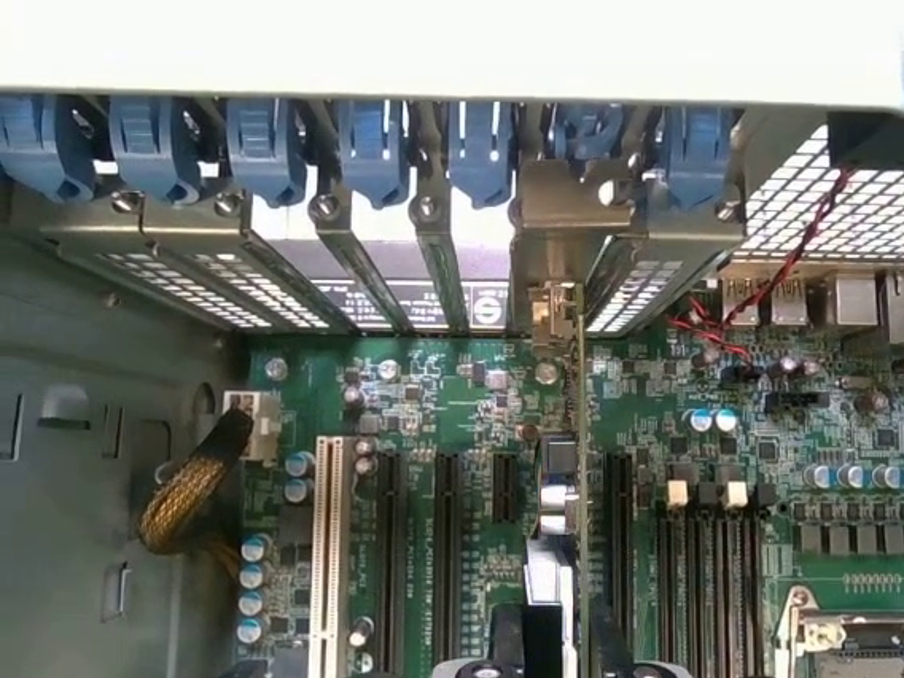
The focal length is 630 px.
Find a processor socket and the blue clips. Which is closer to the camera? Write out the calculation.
Processor socket: at (868, 667), depth: about 22.4 cm
Blue clips: at (478, 144), depth: about 11.4 cm
Comparison: 11.4 < 22.4
Closer to the camera: blue clips
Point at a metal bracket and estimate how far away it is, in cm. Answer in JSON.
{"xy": [549, 311], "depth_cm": 18.2}
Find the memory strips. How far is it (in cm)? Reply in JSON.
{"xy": [716, 559], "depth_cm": 22.7}
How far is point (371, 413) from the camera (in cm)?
23.3
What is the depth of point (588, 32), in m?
0.09
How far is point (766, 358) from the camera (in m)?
0.24
